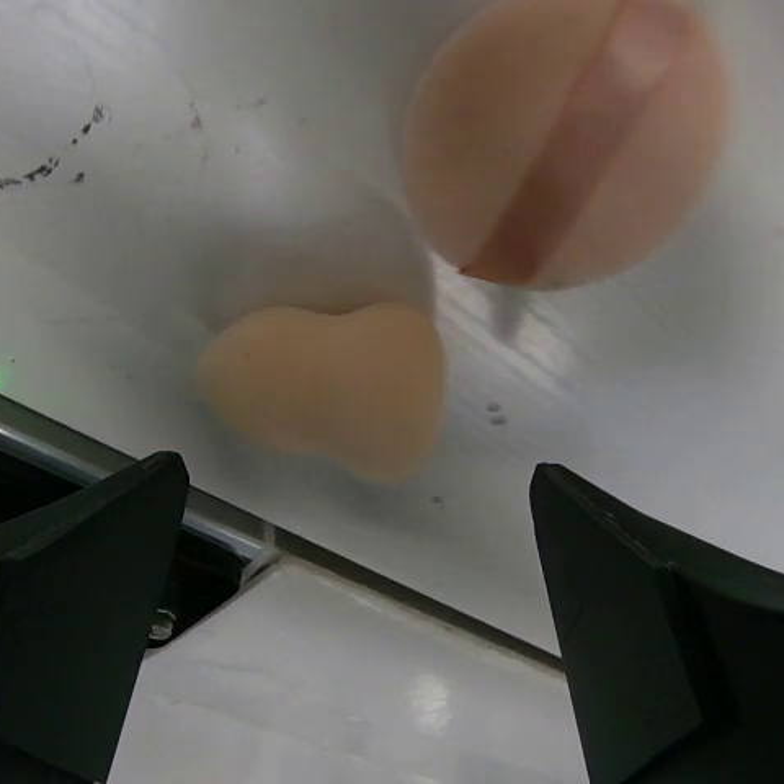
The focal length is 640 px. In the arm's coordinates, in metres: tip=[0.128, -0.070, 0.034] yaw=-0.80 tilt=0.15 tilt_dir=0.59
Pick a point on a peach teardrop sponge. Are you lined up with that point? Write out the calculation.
Peach teardrop sponge: at (322, 392)
Where the gripper would land: (355, 390)
Offset right in the picture ≈ -0.006 m
Offset up in the picture ≈ 0.025 m
Picture right, in the arm's axes = (cos(yaw), sin(yaw)) = (cos(-0.80), sin(-0.80)) = (0.697, -0.717)
Picture up, in the arm's axes = (-sin(yaw), cos(yaw)) = (0.717, 0.697)
Move = offset right × picture right + offset up × picture up = -0.006 × (0.697, -0.717) + 0.025 × (0.717, 0.697) = (0.014, 0.022) m
Target = tip + move = (0.128, -0.070) + (0.014, 0.022) = (0.142, -0.048) m
Length of the move = √(0.014² + 0.022²) = 0.026 m
Lined up (within 0.02 m)? 0.026 ≥ 0.02, so no
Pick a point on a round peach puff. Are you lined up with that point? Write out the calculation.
Round peach puff: at (569, 139)
Where the gripper would land: (355, 390)
Offset right in the picture ≈ 0.040 m
Offset up in the picture ≈ 0.071 m
Picture right, in the arm's axes = (cos(yaw), sin(yaw)) = (cos(-0.80), sin(-0.80)) = (0.697, -0.717)
Picture up, in the arm's axes = (-sin(yaw), cos(yaw)) = (0.717, 0.697)
Move = offset right × picture right + offset up × picture up = 0.040 × (0.697, -0.717) + 0.071 × (0.717, 0.697) = (0.079, 0.021) m
Target = tip + move = (0.128, -0.070) + (0.079, 0.021) = (0.207, -0.049) m
Length of the move = √(0.079² + 0.021²) = 0.082 m
Lined up (within 0.02 m)? 0.082 ≥ 0.02, so no
